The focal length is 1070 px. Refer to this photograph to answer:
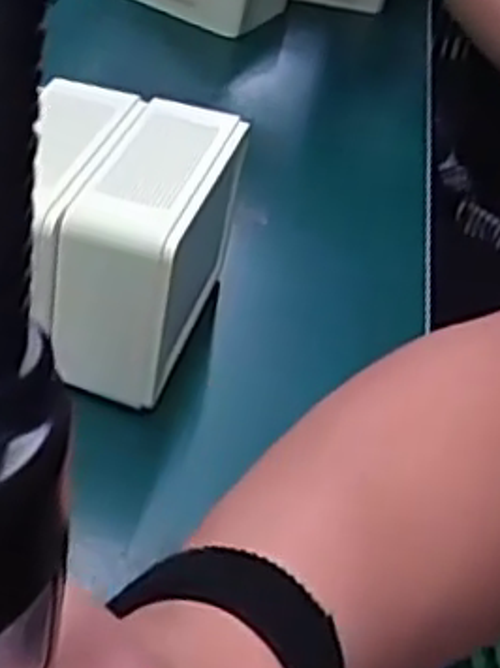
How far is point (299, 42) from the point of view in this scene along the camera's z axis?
0.901 metres

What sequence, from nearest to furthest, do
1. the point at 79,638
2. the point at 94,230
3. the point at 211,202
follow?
the point at 79,638 → the point at 94,230 → the point at 211,202

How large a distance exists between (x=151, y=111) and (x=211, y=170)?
0.176 ft

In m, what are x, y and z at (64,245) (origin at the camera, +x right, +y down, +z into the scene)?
(-0.082, -0.039, 0.468)

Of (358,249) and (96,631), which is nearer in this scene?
(96,631)

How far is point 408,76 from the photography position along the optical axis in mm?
878

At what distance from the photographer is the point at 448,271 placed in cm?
90.8

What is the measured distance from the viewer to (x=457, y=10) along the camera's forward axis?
76.6 centimetres

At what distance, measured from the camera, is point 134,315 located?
0.488 metres

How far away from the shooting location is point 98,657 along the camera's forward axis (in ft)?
0.555

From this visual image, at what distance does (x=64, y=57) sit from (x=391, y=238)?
12.62 inches

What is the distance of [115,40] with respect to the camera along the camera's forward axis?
873 millimetres

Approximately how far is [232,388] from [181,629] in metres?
0.589

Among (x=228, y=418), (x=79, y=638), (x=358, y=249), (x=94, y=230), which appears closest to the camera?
(x=79, y=638)

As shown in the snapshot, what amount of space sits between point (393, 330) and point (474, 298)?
0.071m

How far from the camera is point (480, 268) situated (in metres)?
0.916

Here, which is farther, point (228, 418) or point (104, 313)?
point (228, 418)

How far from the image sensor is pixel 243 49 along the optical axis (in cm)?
88.1

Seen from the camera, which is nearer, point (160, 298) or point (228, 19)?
point (160, 298)

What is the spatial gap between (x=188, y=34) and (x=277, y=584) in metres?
0.707

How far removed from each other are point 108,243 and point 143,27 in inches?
18.43

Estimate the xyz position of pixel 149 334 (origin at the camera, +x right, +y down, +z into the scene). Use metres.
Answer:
(-0.047, 0.000, 0.497)

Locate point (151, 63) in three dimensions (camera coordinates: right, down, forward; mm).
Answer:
(-83, -229, 888)
